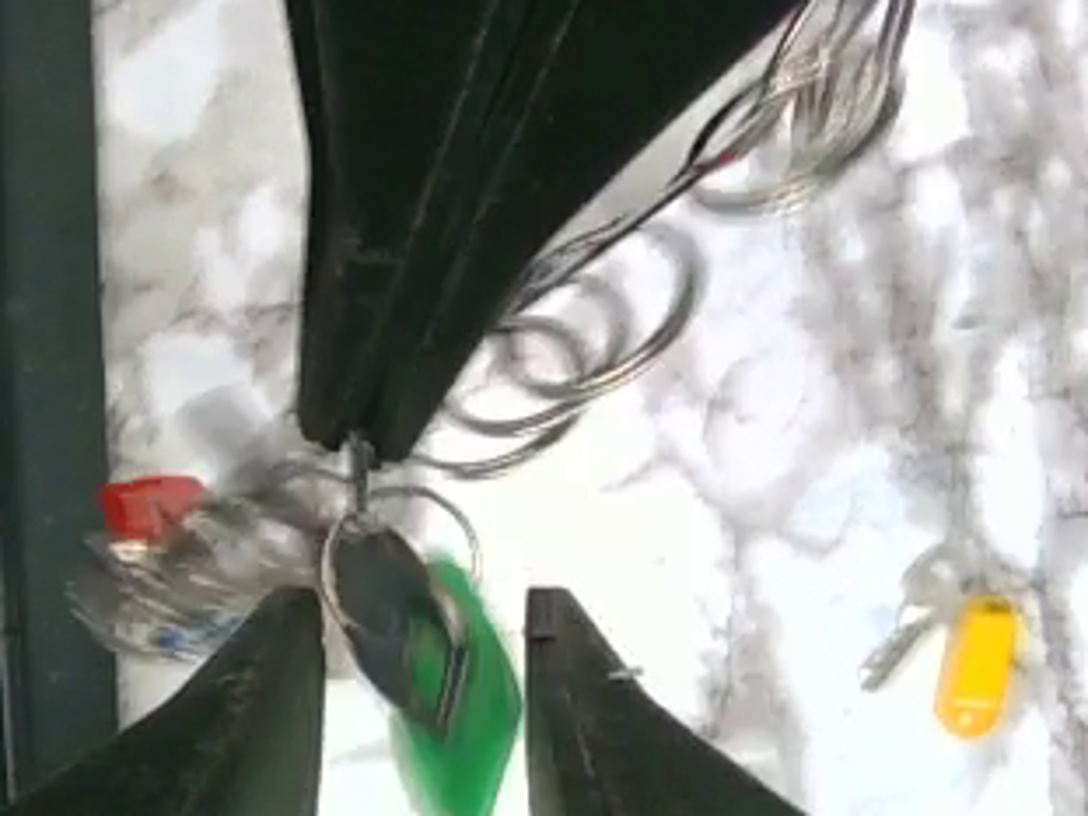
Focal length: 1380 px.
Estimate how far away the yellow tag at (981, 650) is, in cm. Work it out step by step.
Real span ≈ 4.9 cm
Edges: (964, 738), (992, 597)
Span in pixels = √((992 - 964)² + (738 - 597)²) = 144 px
Distance from the camera = focal length · real span / span in pixels = 1380 · 4.9 / 144 = 47.0 cm
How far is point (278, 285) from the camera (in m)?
0.425
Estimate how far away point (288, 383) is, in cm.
42.8
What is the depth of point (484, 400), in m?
0.435
